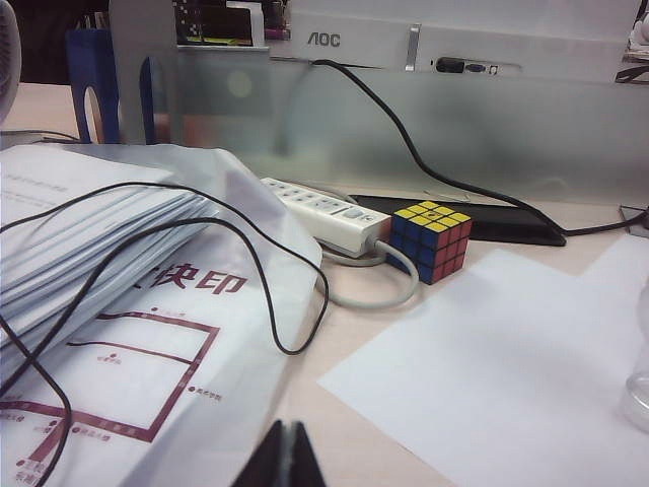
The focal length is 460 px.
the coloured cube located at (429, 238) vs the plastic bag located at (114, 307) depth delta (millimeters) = 80
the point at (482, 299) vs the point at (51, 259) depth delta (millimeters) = 117
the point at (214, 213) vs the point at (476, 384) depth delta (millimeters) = 107
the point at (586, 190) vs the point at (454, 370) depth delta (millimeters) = 313
